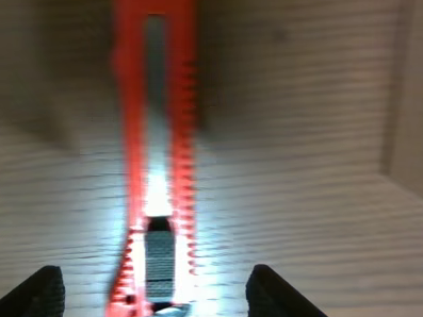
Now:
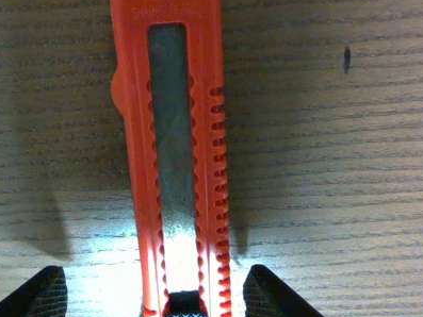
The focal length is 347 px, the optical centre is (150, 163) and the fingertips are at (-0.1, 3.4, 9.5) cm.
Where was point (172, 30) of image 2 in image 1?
[158, 19]
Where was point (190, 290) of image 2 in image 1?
[165, 215]
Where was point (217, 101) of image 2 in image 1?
[188, 70]
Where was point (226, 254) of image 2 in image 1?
[191, 186]
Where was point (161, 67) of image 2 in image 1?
[149, 45]
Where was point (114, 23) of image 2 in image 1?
[116, 14]
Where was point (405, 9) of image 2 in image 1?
out of view
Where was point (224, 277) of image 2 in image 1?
[189, 204]
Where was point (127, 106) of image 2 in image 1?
[123, 76]
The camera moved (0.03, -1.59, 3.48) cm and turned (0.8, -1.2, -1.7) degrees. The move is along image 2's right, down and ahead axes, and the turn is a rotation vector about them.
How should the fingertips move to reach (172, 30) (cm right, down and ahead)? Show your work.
Match in image 1: (158, 19)
Lens distortion: small
Corrected for the turn = (158, 19) rotated by (-0.8, 1.2, 1.7) degrees = (169, 25)
Disparity in y = 25 − 30 = -5 px, too small to triangulate
Depth by eye ≈ 7.5 cm
Right of the camera = (x − centre x) × depth ÷ focal length = (172 − 150) × 7.5 ÷ 347 = 0.5 cm
Down from the camera = (y − centre y) × depth ÷ focal length = (30 − 163) × 7.5 ÷ 347 = -2.9 cm
Offset = (right, down, depth) − fingertips = (0.5, -2.9, 7.5) − (-0.1, 3.4, 9.5) = (0.6, -6.3, -2.0) cm
Between the fingers? no
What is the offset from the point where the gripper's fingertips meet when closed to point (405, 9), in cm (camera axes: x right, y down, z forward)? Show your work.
Match in image 1: out of view, so can't triangulate
Depth by eye ≈ 8.2 cm
Right of the camera = (x − centre x) × depth ÷ focal length = (405 − 150) × 8.2 ÷ 347 = 6.0 cm
Down from the camera = (y − centre y) × depth ÷ focal length = (9 − 163) × 8.2 ÷ 347 = -3.6 cm
Offset = (right, down, depth) − fingertips = (6.0, -3.6, 8.2) − (-0.1, 3.4, 9.5) = (6.1, -7.0, -1.3) cm
Between the fingers? no
